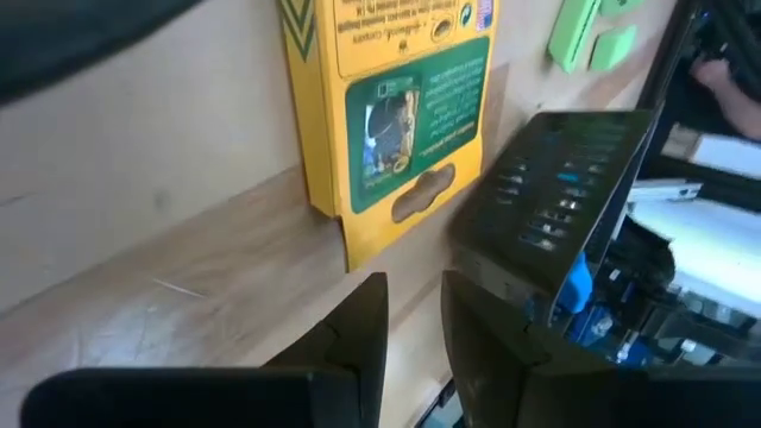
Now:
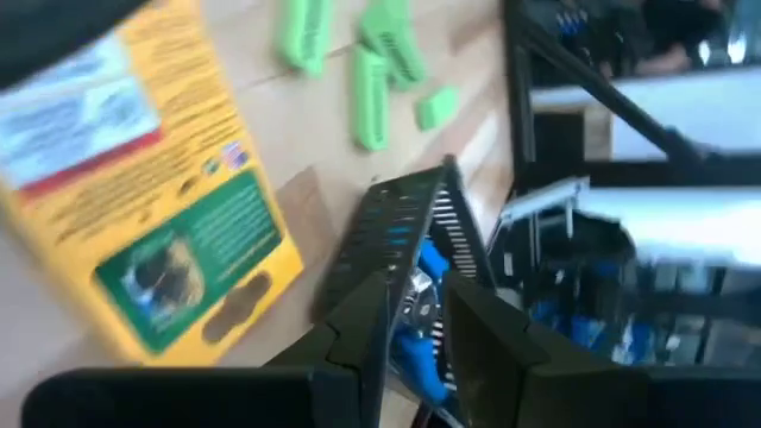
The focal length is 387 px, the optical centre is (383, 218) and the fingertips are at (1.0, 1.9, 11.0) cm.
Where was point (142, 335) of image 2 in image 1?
[355, 183]
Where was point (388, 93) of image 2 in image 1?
[597, 8]
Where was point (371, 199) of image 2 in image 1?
[546, 126]
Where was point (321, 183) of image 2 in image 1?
[507, 88]
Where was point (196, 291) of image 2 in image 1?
[404, 157]
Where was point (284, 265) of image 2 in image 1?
[466, 166]
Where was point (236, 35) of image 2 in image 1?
out of view
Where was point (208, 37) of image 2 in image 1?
out of view
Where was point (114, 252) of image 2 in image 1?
[370, 72]
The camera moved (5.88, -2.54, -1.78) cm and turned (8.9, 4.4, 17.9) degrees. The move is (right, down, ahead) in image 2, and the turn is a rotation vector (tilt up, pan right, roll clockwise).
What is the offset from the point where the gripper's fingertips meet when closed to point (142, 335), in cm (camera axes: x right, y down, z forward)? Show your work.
In image 1: (355, 183)
Lens distortion: small
Without the rotation = (355, 183) rotated by (-8.9, -4.4, -17.9) degrees = (325, 257)
Parallax in x = 325 - 142 = 183 px
Pixels from centre = 325 - 383 = -58 px
Depth = (focal length · move right - pixels from centre · move ahead) / parallax = (387 · 5.88 - (-58) · (-1.78)) / 183 = (2275.56 - 103.24) / 183 = 2172.32 / 183 = 11.9 cm
Right of the camera = (x - centre x) · depth / focal length = (142 - 383) · 11.9 / 387 = -7.4 cm
Down from the camera = (y - centre y) · depth / focal length = (335 - 218) · 11.9 / 387 = 3.6 cm
From the fingertips = (right, down, depth) - fingertips = (-7.4, 3.6, 11.9) - (1.0, 1.9, 11.0) = (-8.4, 1.7, 0.9) cm
Between the fingers? no
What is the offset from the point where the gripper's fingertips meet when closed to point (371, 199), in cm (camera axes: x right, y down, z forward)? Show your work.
In image 1: (546, 126)
Lens distortion: small
Without the rotation = (546, 126) rotated by (-8.9, -4.4, -17.9) degrees = (483, 150)
Parallax in x = 483 - 371 = 112 px
Pixels from centre = 483 - 383 = 100 px
Depth = (focal length · move right - pixels from centre · move ahead) / parallax = (387 · 5.88 - 100 · (-1.78)) / 112 = (2275.56 - (-178)) / 112 = 2453.56 / 112 = 21.9 cm
Right of the camera = (x - centre x) · depth / focal length = (371 - 383) · 21.9 / 387 = -0.7 cm
Down from the camera = (y - centre y) · depth / focal length = (199 - 218) · 21.9 / 387 = -1.1 cm
From the fingertips = (right, down, depth) - fingertips = (-0.7, -1.1, 21.9) - (1.0, 1.9, 11.0) = (-1.7, -3.0, 10.9) cm
Between the fingers? no
